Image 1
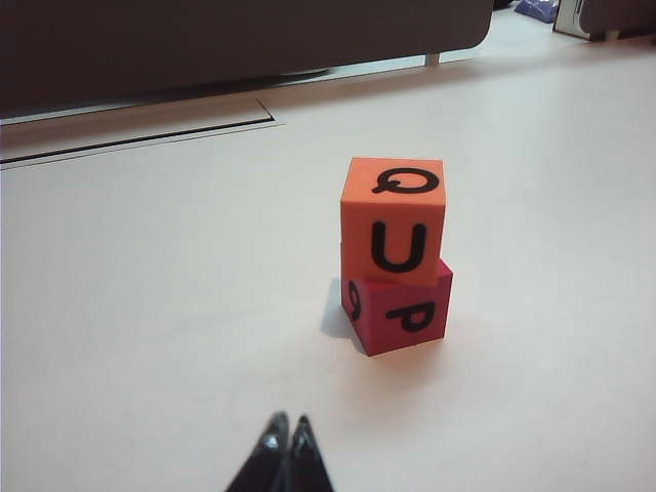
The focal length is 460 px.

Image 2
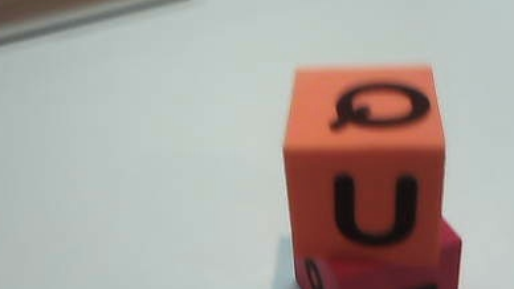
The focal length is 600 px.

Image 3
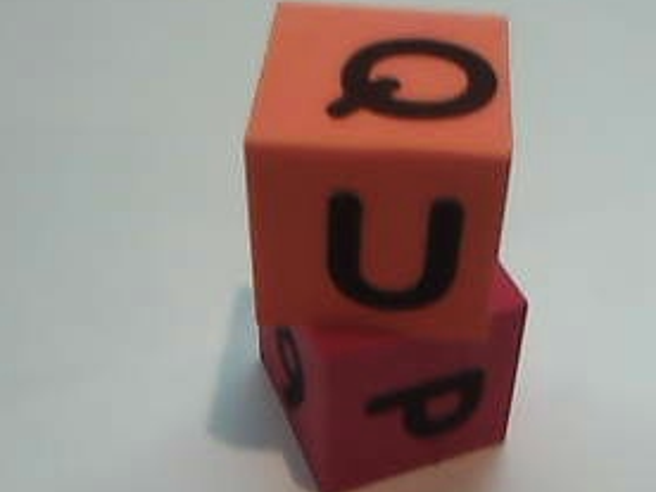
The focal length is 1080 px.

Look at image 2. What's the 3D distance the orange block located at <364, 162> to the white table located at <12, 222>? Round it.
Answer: Close to 23 cm.
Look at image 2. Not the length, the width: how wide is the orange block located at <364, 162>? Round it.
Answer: About 5 cm.
